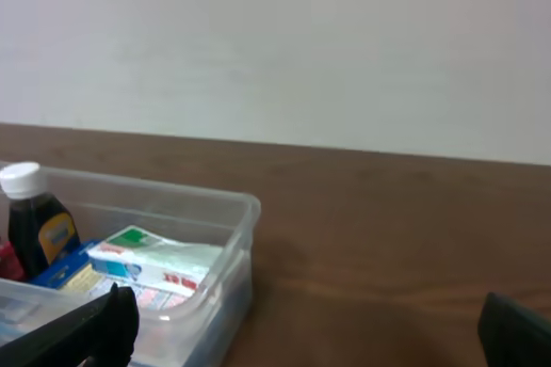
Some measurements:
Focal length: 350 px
Operator: Is the container at <189, 213>'s pixel x-coordinate greater than half the image width?
(A) yes
(B) no
Robot: B
Operator: Suppose you stand behind the camera facing the same way. Which shoulder, left or right, is the container at <189, 213> farther from?
(A) left
(B) right
Robot: B
Operator: If this photo were rotated 360 degrees, which side would the dark bottle at <42, 229> be on, left or right?
(A) right
(B) left
Robot: B
